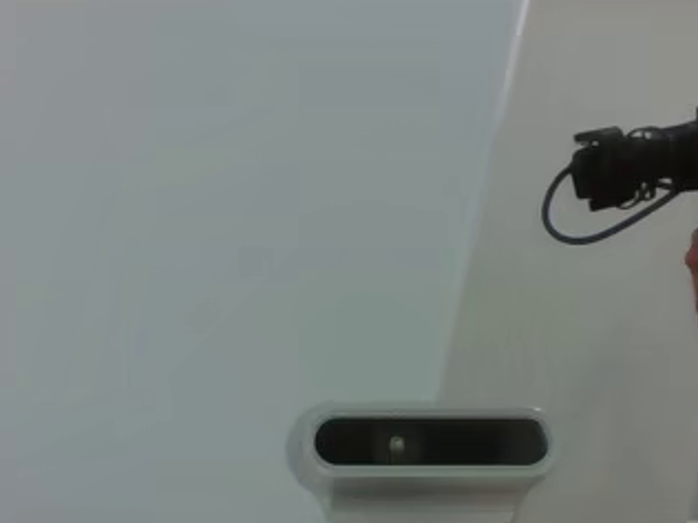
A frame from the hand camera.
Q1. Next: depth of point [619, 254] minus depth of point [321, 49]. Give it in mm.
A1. Around 1027mm deeper.

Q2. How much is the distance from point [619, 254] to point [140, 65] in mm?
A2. Around 1171mm, point to point.

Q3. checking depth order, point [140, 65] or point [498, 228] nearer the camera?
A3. That would be point [140, 65].

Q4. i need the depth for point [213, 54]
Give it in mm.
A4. Roughly 965mm.

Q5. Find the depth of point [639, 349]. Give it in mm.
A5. Roughly 1969mm from the viewpoint.

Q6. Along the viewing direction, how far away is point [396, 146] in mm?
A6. That's 954mm.

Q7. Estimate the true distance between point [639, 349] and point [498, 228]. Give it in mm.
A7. It's about 270mm.

